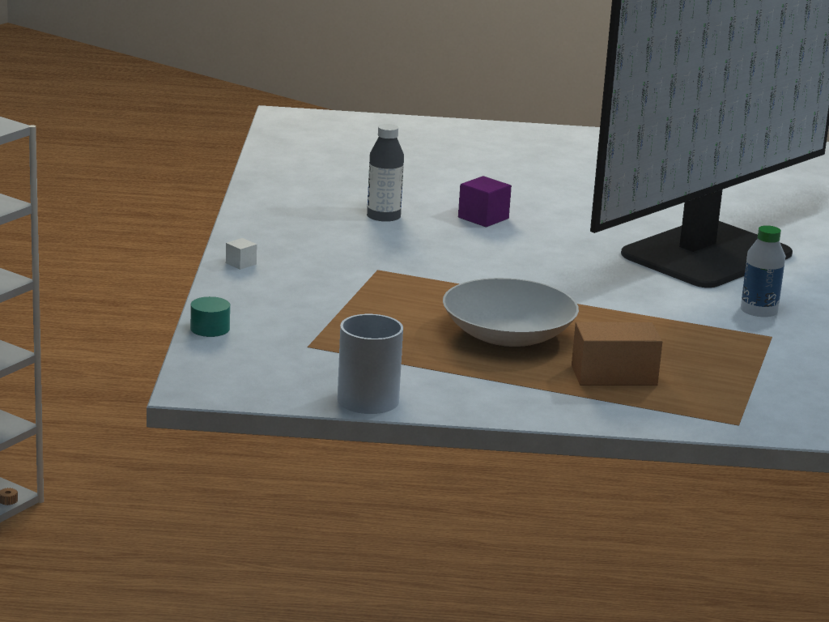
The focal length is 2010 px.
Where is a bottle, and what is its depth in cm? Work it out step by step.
Pixel: (385, 176)
Edge pixels: (383, 220), (388, 124)
Span in pixels = sqrt((388 - 383)^2 + (220 - 124)^2) = 96 px
Real span ≈ 14.4 cm
Distance from the camera = focal length * real span / span in pixels = 2010 * 14.4 / 96 = 301.5 cm
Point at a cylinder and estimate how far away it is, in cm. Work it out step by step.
Pixel: (210, 317)
Edge pixels: (190, 316), (229, 316)
Span in pixels = 229 - 190 = 39 px
Real span ≈ 4.9 cm
Distance from the camera = focal length * real span / span in pixels = 2010 * 4.9 / 39 = 252.5 cm
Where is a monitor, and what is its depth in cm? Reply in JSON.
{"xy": [705, 120], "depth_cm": 280.5}
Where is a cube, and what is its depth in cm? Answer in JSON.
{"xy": [241, 253], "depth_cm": 277.2}
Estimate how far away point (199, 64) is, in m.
6.222
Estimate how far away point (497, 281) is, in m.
2.687
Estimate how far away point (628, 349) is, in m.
2.479
